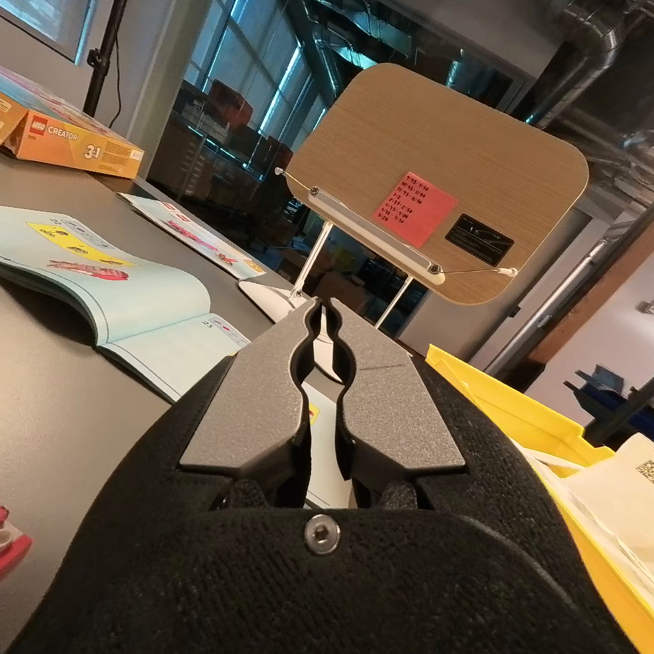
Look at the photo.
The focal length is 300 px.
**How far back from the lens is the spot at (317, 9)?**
11.3 ft

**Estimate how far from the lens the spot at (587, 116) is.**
8.4 ft

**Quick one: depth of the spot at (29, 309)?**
0.6 ft

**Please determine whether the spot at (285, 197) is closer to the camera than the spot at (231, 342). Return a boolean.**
False

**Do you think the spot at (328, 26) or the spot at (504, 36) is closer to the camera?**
The spot at (504, 36)

